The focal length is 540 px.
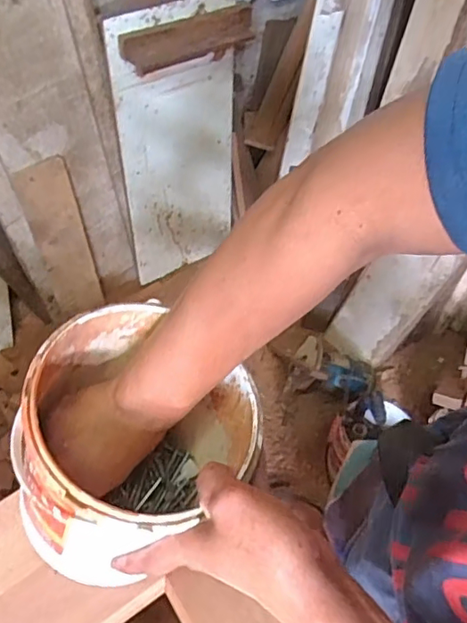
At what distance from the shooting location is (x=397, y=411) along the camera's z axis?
1.444 metres

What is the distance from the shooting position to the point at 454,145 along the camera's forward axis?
0.844 ft

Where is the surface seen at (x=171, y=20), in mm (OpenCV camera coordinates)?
(-158, -737, 1328)

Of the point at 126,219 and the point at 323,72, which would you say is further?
the point at 126,219

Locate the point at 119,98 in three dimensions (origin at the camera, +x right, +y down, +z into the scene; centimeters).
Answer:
(-30.2, -56.6, 139.2)

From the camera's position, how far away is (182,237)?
1844 mm

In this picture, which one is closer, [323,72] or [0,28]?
[0,28]

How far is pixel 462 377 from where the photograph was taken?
1374 millimetres

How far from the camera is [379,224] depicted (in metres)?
0.300

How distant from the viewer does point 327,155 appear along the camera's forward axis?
1.063ft

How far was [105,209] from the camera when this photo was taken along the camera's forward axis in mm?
1592

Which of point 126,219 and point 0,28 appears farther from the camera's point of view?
point 126,219

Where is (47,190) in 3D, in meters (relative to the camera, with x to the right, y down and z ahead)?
(-0.501, -0.327, 1.407)

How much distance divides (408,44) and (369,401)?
87.9 cm

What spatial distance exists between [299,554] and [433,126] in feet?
0.814

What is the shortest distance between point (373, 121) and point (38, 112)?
1165mm

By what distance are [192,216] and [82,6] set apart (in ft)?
2.441

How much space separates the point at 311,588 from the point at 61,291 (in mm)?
1406

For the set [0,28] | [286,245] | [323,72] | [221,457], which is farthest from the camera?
[323,72]

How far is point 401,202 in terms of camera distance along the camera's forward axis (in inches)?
11.30

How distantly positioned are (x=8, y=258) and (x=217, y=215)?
2.290 feet

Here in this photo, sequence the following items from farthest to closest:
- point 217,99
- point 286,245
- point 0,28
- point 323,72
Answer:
1. point 217,99
2. point 323,72
3. point 0,28
4. point 286,245

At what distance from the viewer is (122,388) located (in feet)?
1.451
